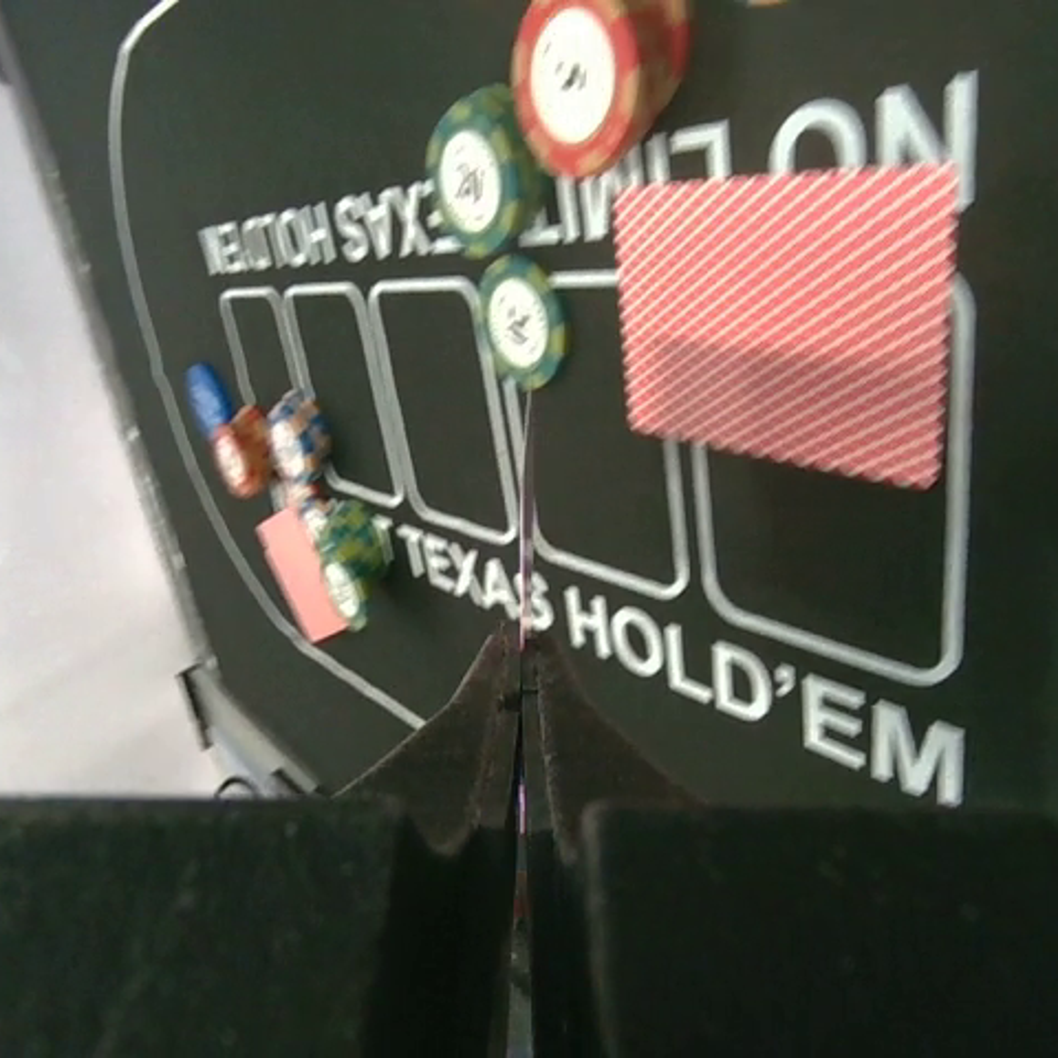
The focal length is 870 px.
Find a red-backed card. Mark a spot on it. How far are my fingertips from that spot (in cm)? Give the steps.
Where the fingertips would meet: pixel (523, 653), depth ≈ 14.9 cm
Red-backed card: pixel (783, 298), depth ≈ 19.1 cm
Ahead = object depth - fingertip depth = 19.1 - 14.9 = 4.2 cm
Right of the fingertips ≈ 5.7 cm
Down from the fingertips ≈ -7.3 cm
Straight-line distance = √(ahead² + right² + down²) = √(4.2² + 5.7² + (-7.3)²) = 10.2 cm
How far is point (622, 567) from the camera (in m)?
0.269
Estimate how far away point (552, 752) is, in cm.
9.1
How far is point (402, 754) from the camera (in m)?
0.091
